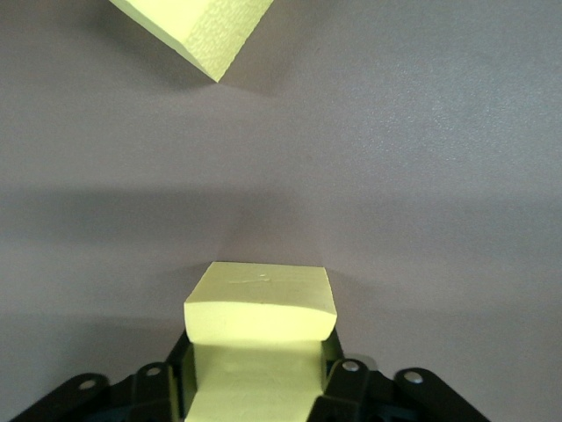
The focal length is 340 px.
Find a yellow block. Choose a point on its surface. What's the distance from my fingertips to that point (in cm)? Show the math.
Where the fingertips would meet: at (260, 336), depth ≈ 16.4 cm
Yellow block: at (258, 318), depth ≈ 13.0 cm
Ahead = object depth - fingertip depth = 13.0 - 16.4 = -3.4 cm
Right of the fingertips ≈ 0.1 cm
Down from the fingertips ≈ -1.9 cm
Total distance = √(ahead² + right² + down²) = √((-3.4)² + 0.1² + (-1.9)²) = 3.9 cm
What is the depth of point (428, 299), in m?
0.188
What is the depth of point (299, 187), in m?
0.183
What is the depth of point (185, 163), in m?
0.185
